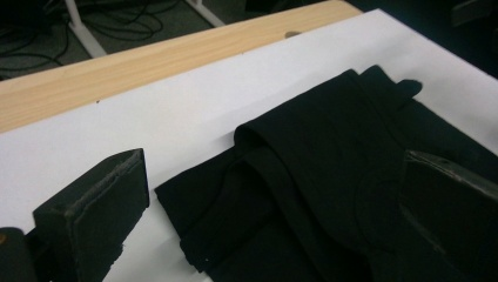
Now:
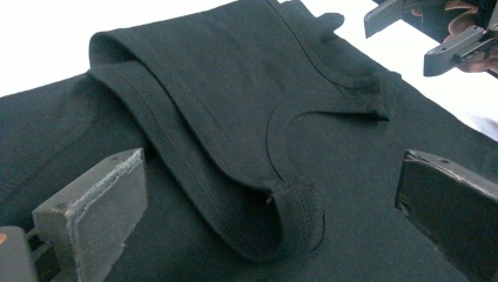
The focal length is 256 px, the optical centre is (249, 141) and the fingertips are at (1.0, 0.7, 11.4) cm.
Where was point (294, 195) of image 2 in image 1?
[383, 263]
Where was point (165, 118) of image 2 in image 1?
[287, 190]
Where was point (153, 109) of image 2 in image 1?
[280, 184]
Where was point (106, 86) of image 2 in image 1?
[251, 168]
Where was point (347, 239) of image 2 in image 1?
out of view
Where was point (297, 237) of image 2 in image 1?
out of view
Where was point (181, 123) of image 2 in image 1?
[297, 194]
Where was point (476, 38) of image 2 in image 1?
out of view
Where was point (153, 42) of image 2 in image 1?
[276, 130]
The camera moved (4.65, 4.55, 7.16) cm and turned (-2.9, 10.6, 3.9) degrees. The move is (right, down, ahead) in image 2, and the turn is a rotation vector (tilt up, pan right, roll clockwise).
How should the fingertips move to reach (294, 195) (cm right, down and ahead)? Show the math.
Same point in image 1: (383, 263)
Lens distortion: small
Corrected for the turn = (383, 263) rotated by (2.9, -10.6, -3.9) degrees = (332, 232)
Shift in x = 332 - 294 = 38 px
Pixels from centre = 332 - 249 = 83 px
Depth = (focal length * move right - pixels from centre * move ahead) / shift = (256 * 4.65 - 83 * 7.16) / 38 = (1190.4 - 594.28) / 38 = 596.12 / 38 = 15.7 cm
Right of the camera = (x - centre x) * depth / focal length = (294 - 249) * 15.7 / 256 = 2.8 cm
Down from the camera = (y - centre y) * depth / focal length = (195 - 141) * 15.7 / 256 = 3.3 cm
Offset = (right, down, depth) - fingertips = (2.8, 3.3, 15.7) - (1.0, 0.7, 11.4) = (1.8, 2.6, 4.3) cm
Would closing now pinch that exact spot? no
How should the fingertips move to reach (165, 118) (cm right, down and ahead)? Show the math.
Same point in image 1: (287, 190)
Lens distortion: small
Corrected for the turn = (287, 190) rotated by (2.9, -10.6, -3.9) degrees = (242, 175)
Shift in x = 242 - 165 = 77 px
Pixels from centre = 242 - 249 = -7 px
Depth = (focal length * move right - pixels from centre * move ahead) / shift = (256 * 4.65 - (-7) * 7.16) / 77 = (1190.4 - (-50.12)) / 77 = 1240.52 / 77 = 16.1 cm
Right of the camera = (x - centre x) * depth / focal length = (165 - 249) * 16.1 / 256 = -5.3 cm
Down from the camera = (y - centre y) * depth / focal length = (118 - 141) * 16.1 / 256 = -1.4 cm
Offset = (right, down, depth) - fingertips = (-5.3, -1.4, 16.1) - (1.0, 0.7, 11.4) = (-6.3, -2.1, 4.7) cm
Would closing now pinch that exact spot? no
